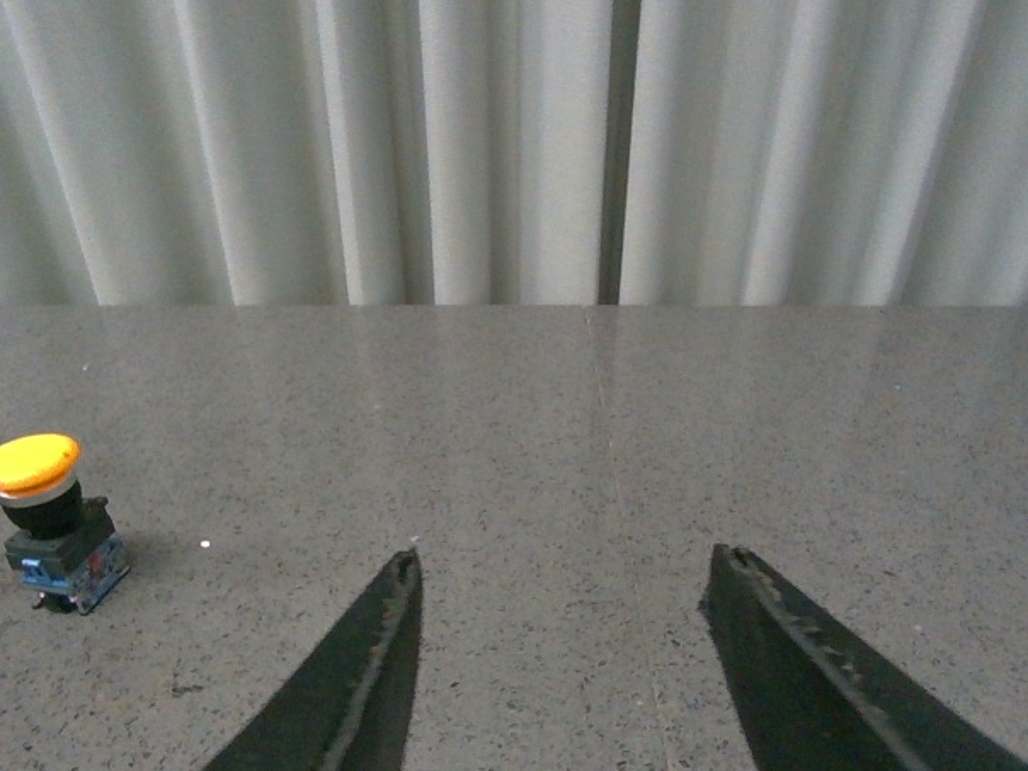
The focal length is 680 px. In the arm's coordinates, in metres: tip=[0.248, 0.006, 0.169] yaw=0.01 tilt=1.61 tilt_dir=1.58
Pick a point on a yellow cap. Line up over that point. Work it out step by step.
Yellow cap: pixel (28, 467)
Going straight down, the gripper lands: below the image
Error right in the image: about -0.199 m
Error up in the image: about 0.153 m
Image right, in the arm's axes = (cos(yaw), sin(yaw)) = (cos(0.01), sin(0.01)) = (1.000, 0.010)
Image up, in the arm's axes = (-sin(yaw), cos(yaw)) = (-0.010, 1.000)
Move = error right * image right + error up * image up = -0.199 * (1.000, 0.010) + 0.153 * (-0.010, 1.000) = (-0.201, 0.151) m
Goal = tip + move = (0.248, 0.006) + (-0.201, 0.151) = (0.047, 0.157) m
Length of the move = sqrt((-0.201)^2 + 0.151^2) = 0.251 m
Lined up before moving (within 0.02 m)? 0.251 >= 0.02, so no
